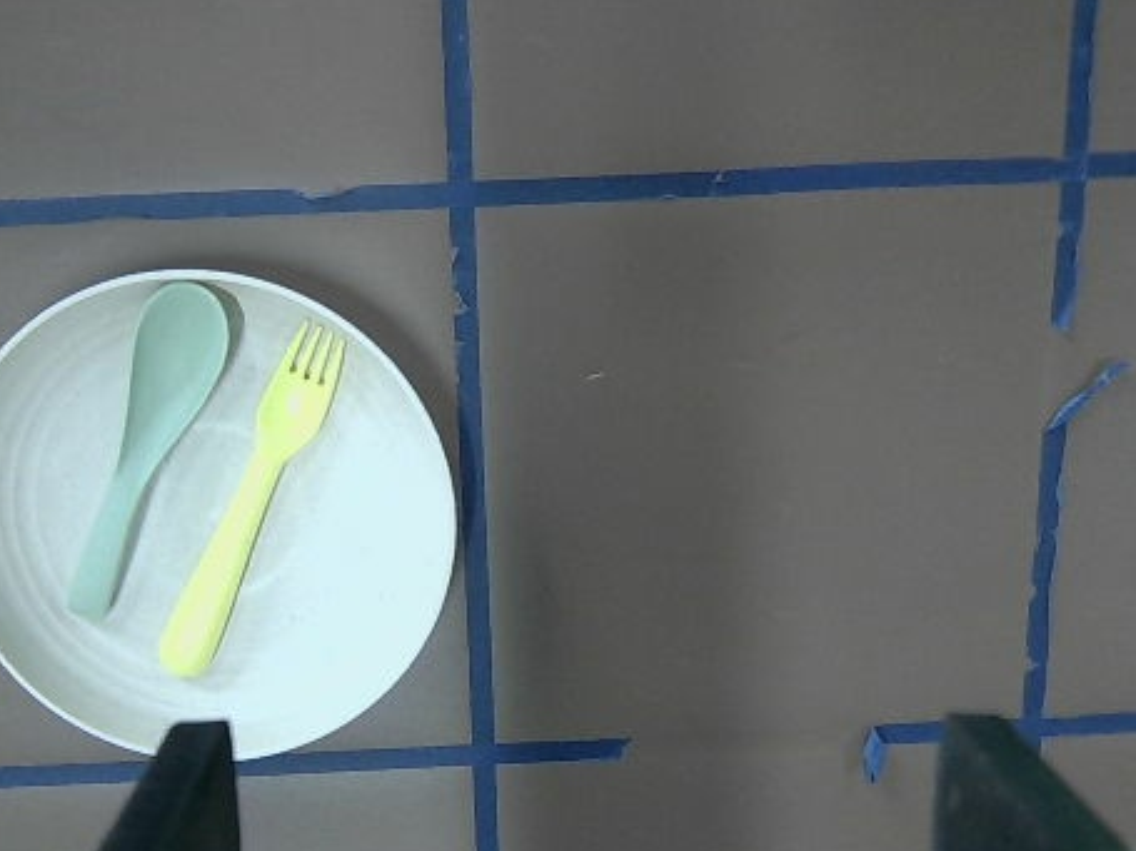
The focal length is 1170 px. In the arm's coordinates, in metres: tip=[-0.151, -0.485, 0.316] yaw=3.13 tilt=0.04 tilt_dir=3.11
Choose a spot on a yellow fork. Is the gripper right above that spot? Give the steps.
Yellow fork: pixel (305, 380)
Going straight down, the gripper lands at: (515, 396)
Gap right in the picture ≈ -0.082 m
Gap up in the picture ≈ 0.009 m
Picture right, in the arm's axes = (cos(yaw), sin(yaw)) = (cos(3.13), sin(3.13)) = (-1.000, 0.012)
Picture up, in the arm's axes = (-sin(yaw), cos(yaw)) = (-0.012, -1.000)
Move = gap right × picture right + gap up × picture up = -0.082 × (-1.000, 0.012) + 0.009 × (-0.012, -1.000) = (0.082, -0.010) m
Target = tip + move = (-0.151, -0.485) + (0.082, -0.010) = (-0.069, -0.495) m
Length of the move = √(0.082² + (-0.010)²) = 0.083 m
Lined up (within 0.02 m)? 0.083 ≥ 0.02, so no
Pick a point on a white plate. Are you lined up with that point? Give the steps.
White plate: pixel (343, 592)
Going straight down, the gripper lands at: (515, 396)
Gap right in the picture ≈ -0.072 m
Gap up in the picture ≈ -0.081 m
Picture right, in the arm's axes = (cos(yaw), sin(yaw)) = (cos(3.13), sin(3.13)) = (-1.000, 0.012)
Picture up, in the arm's axes = (-sin(yaw), cos(yaw)) = (-0.012, -1.000)
Move = gap right × picture right + gap up × picture up = -0.072 × (-1.000, 0.012) + (-0.081) × (-0.012, -1.000) = (0.073, 0.080) m
Target = tip + move = (-0.151, -0.485) + (0.073, 0.080) = (-0.078, -0.405) m
Length of the move = √(0.073² + 0.080²) = 0.108 m
Lined up (within 0.02 m)? 0.108 ≥ 0.02, so no
